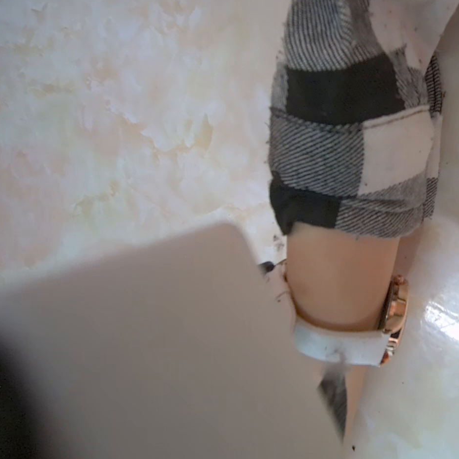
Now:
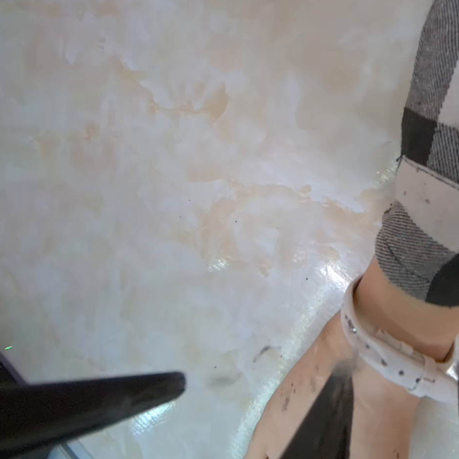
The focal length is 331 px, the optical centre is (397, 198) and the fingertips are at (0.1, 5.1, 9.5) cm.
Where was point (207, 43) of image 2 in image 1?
[186, 80]
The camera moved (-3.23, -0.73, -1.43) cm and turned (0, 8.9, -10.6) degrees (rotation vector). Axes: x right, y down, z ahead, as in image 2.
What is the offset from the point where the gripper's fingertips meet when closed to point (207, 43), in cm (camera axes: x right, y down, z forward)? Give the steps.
Same point in image 1: (186, 80)
Lens distortion: small
Without the rotation = (186, 80) rotated by (0, -8.9, 10.6) degrees = (135, 20)
Parallax in x = 135 - 207 = -72 px
Pixels from centre = 135 - 397 = -262 px
Depth = (focal length * move right - pixels from centre * move ahead) / parallax = (331 * (-3.23) - (-262) * (-1.43)) / (-72) = (-1069.13 - 374.66) / (-72) = -1443.79 / (-72) = 20.1 cm
Right of the camera ~ -11.6 cm
Down from the camera ~ -8.7 cm
From the fingertips = (right, down, depth) - fingertips = (-11.6, -8.7, 20.1) - (0.1, 5.1, 9.5) = (-11.7, -13.8, 10.6) cm
Is that point where the fingertips would close? no
